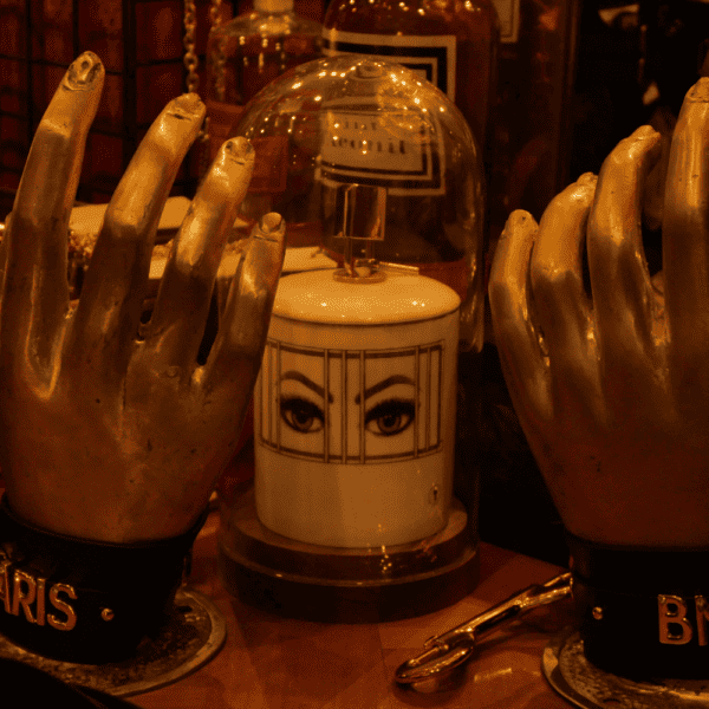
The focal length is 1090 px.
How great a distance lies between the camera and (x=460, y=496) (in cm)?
56

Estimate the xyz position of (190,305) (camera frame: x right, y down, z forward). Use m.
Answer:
(-0.06, -0.02, 0.41)

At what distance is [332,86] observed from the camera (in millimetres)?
556

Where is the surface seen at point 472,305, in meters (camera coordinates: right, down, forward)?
(0.06, -0.03, 0.58)

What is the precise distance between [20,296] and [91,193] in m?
0.46

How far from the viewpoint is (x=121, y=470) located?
0.42 meters

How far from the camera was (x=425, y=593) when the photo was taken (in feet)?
1.66

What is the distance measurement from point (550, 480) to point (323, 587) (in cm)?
12

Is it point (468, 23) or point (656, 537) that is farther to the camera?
point (468, 23)

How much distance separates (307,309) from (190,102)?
101 millimetres

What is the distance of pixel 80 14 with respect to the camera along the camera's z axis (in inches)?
31.4

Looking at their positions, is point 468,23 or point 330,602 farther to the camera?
point 468,23

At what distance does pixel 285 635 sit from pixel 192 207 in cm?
20

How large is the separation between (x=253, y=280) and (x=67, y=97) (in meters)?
0.10

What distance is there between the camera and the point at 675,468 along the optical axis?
16.0 inches

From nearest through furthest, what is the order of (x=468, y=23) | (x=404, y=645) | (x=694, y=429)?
(x=694, y=429) → (x=404, y=645) → (x=468, y=23)

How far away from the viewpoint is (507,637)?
1.61 feet

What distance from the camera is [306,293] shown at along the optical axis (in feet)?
1.57

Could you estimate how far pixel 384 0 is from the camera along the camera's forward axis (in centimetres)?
62

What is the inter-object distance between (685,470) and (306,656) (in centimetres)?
18

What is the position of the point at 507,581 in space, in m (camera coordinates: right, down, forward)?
(0.08, 0.11, 0.54)

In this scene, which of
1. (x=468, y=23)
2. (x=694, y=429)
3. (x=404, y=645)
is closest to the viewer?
(x=694, y=429)
